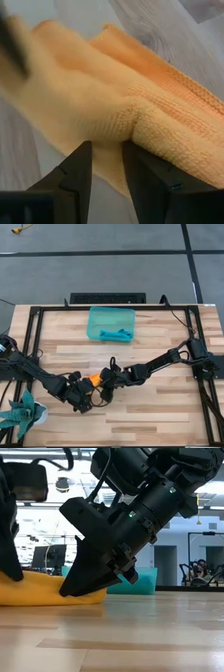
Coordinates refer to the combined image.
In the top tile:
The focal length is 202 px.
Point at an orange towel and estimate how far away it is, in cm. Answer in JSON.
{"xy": [138, 124], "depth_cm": 8.7}
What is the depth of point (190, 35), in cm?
12.5
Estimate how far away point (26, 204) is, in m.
0.035
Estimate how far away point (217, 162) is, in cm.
7.7
